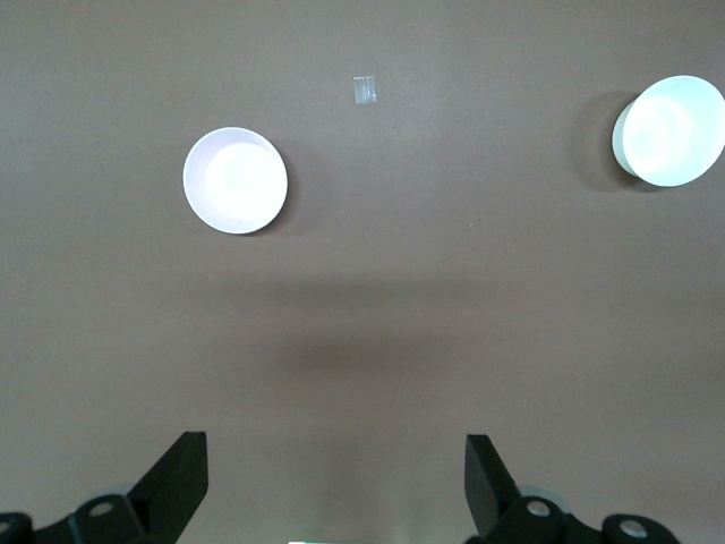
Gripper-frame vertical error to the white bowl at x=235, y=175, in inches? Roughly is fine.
Up: 6 in.
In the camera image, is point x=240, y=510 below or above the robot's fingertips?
Below.
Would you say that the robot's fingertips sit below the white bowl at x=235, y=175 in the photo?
Yes.
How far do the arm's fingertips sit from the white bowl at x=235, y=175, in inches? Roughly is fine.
18 in.
